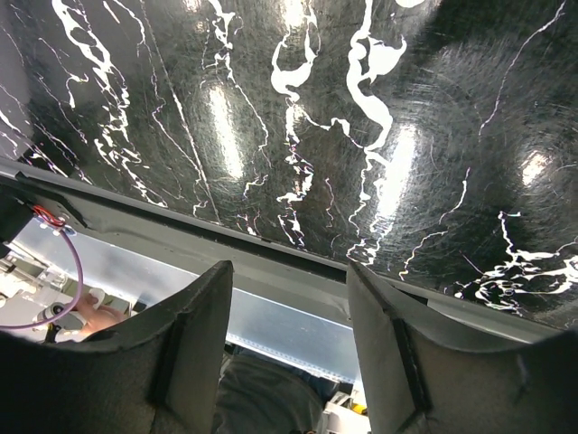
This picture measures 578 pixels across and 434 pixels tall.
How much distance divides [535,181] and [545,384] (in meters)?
0.171

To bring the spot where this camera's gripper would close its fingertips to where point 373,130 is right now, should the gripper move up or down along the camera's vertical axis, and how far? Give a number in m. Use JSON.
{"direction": "up", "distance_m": 0.067}

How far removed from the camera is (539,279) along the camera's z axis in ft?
0.787

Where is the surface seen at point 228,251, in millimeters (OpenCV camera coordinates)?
(-72, 34, 396)

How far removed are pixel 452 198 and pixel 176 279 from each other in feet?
1.531

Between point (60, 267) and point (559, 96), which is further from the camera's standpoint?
point (60, 267)

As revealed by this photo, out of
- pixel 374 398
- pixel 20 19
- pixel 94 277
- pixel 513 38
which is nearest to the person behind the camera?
pixel 374 398

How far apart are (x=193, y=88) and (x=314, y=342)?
0.469m

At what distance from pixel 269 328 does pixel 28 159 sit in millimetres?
419

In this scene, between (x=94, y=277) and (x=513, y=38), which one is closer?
(x=513, y=38)

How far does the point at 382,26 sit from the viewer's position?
14.1 cm

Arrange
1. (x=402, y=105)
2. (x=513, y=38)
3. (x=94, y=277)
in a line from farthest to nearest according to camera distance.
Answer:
(x=94, y=277) > (x=402, y=105) > (x=513, y=38)

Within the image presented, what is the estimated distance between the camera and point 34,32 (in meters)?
0.216

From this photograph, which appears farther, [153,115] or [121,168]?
[121,168]

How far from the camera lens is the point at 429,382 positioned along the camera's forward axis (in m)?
0.062

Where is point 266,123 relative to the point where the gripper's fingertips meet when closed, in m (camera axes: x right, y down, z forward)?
(-0.014, -0.077, 0.061)

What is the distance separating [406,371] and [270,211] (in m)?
0.225

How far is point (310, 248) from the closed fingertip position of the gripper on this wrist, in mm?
173

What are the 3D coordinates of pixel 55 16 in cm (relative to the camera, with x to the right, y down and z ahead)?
(-13.5, -11.6, 19.9)

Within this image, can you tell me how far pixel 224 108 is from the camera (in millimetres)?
212

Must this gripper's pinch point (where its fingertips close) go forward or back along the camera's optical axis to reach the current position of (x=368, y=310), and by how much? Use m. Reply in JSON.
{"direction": "back", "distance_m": 0.039}

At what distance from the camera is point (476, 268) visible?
0.255 meters

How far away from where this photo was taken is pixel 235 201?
0.300 meters

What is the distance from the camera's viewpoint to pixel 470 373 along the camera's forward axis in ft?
0.159

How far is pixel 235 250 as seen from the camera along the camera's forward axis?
386 mm

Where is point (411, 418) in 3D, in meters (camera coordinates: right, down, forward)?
(0.024, 0.040, 0.072)

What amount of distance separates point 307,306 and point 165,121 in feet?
0.942
